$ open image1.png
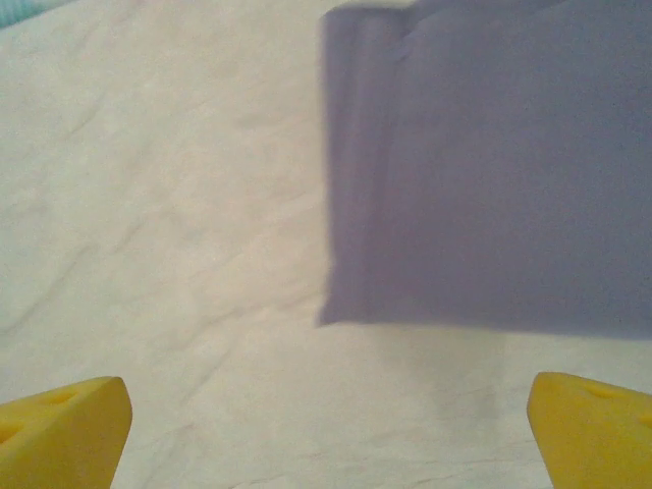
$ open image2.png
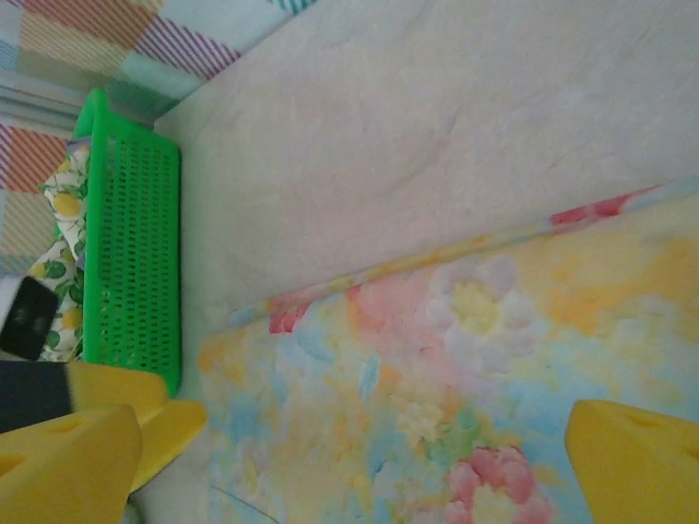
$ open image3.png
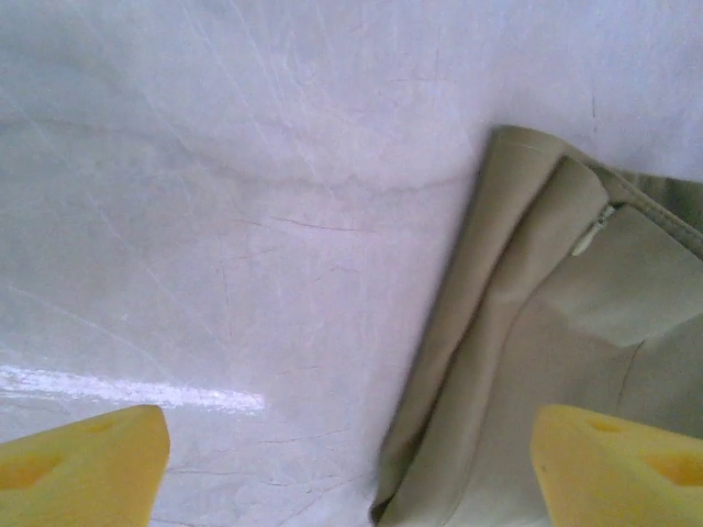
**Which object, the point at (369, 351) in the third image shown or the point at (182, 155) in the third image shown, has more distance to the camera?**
I think the point at (369, 351) in the third image shown.

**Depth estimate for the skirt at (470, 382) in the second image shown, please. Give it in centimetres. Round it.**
Its depth is about 18 centimetres.

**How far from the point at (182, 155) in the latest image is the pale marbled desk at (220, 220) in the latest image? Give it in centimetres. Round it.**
That's roughly 2 centimetres.

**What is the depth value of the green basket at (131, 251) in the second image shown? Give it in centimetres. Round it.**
Looks like 43 centimetres.

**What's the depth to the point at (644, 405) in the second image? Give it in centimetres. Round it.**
14 centimetres from the camera.

